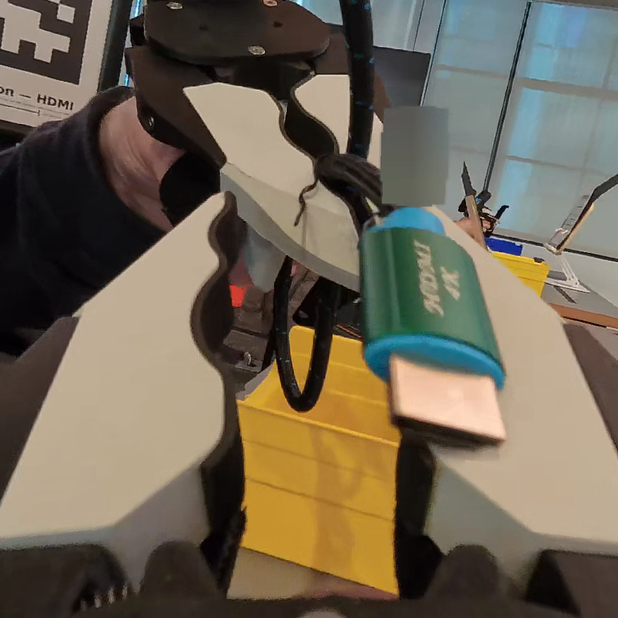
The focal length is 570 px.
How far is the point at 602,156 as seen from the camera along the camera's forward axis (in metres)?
4.68

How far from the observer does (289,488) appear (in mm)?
368

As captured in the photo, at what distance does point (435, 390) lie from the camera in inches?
2.84

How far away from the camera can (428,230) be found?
9.3cm

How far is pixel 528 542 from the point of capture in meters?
0.07

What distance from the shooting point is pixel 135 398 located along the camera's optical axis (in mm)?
80

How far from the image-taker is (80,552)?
6.4 centimetres

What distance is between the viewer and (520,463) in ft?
0.23

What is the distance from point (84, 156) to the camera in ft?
0.91

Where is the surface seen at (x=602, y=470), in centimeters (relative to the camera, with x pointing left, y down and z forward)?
(-3.6, 1.9, 7.1)
